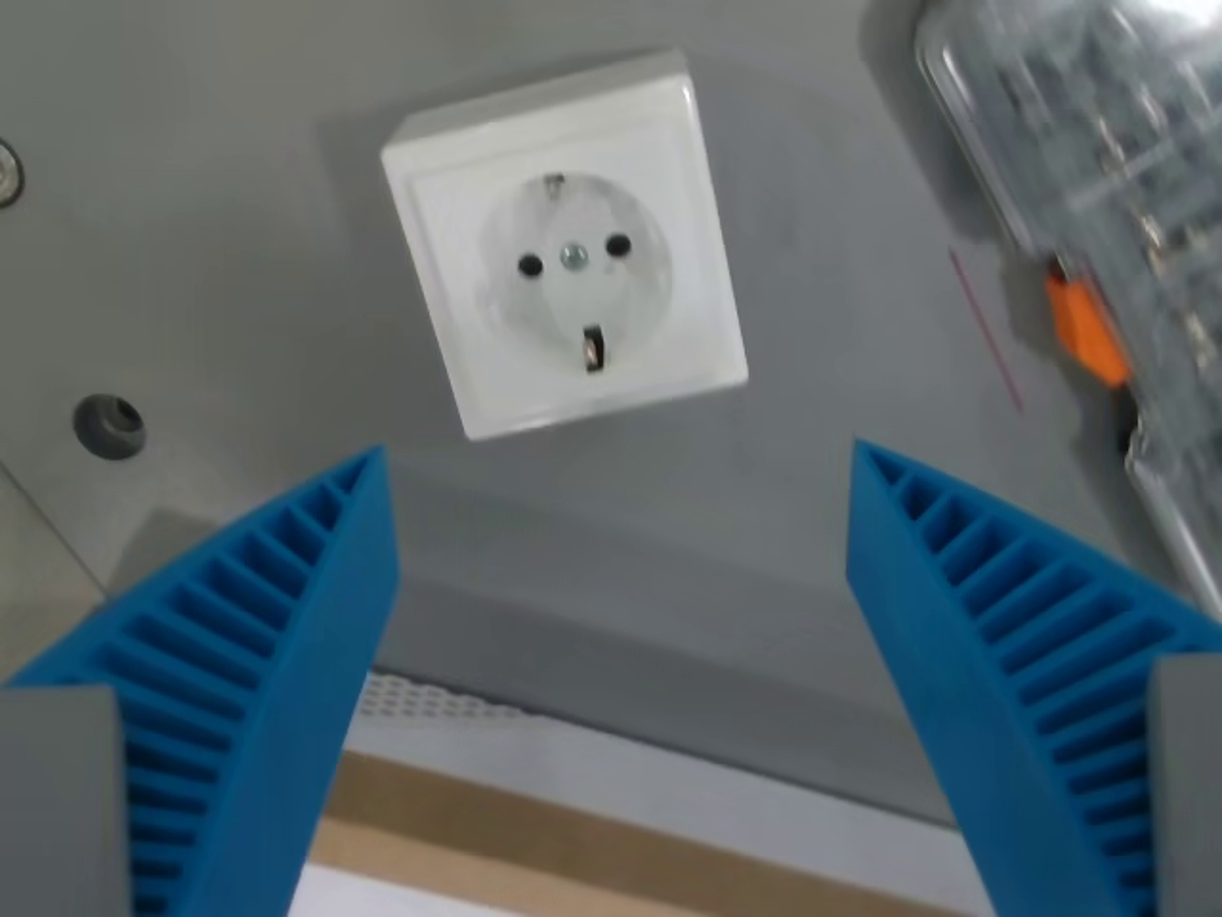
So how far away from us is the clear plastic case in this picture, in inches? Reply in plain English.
9.7 in from the camera.
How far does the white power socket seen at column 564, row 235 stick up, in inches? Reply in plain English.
I'd say 1.9 in.
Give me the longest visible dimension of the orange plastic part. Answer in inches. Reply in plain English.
1.1 in, roughly.
